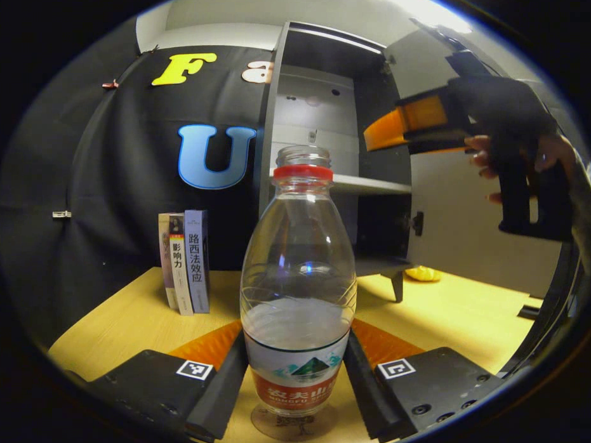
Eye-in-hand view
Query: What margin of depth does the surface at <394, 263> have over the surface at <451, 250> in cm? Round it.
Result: 12
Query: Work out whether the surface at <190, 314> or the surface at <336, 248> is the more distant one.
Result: surface at <190, 314>
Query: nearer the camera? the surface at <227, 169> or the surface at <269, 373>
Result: surface at <269, 373>
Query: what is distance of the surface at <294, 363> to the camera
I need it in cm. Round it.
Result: 8
